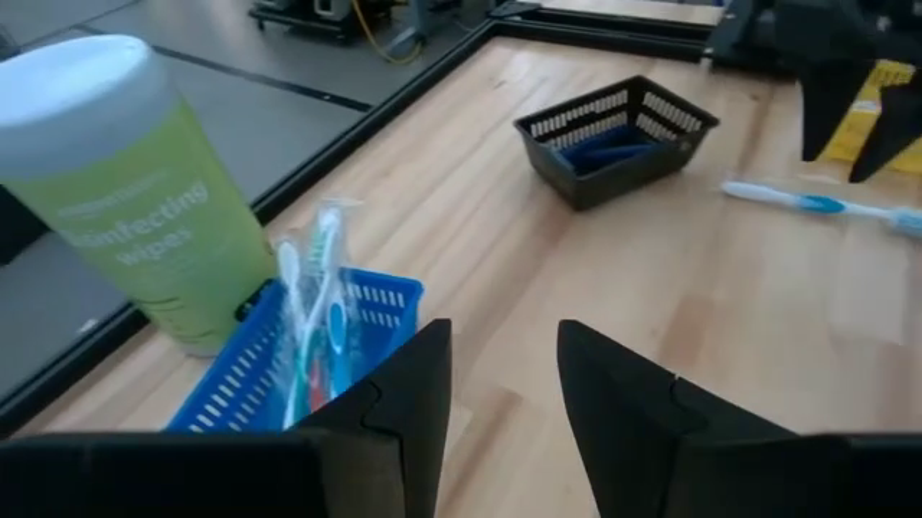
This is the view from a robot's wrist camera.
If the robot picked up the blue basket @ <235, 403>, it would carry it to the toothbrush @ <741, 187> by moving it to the right in the frame.
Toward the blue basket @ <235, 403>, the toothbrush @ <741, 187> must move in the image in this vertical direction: down.
